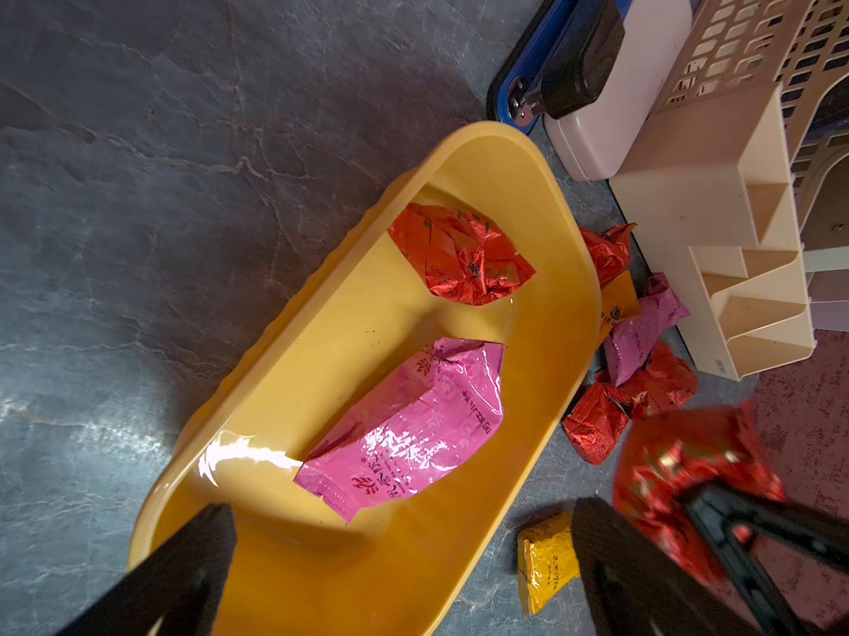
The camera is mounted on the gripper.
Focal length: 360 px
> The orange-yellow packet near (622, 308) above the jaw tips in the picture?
yes
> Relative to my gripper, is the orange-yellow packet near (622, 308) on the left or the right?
right
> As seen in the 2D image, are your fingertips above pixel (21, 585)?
yes
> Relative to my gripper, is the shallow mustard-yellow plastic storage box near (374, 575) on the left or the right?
left
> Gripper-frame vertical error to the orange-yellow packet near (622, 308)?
down: 3.7 centimetres
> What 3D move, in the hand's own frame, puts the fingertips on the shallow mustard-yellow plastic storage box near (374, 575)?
left: 1.8 centimetres, down: 13.7 centimetres, forward: 6.2 centimetres
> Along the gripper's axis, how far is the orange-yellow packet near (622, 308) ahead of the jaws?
about 19.6 centimetres
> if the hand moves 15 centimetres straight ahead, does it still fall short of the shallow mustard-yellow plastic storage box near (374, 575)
no
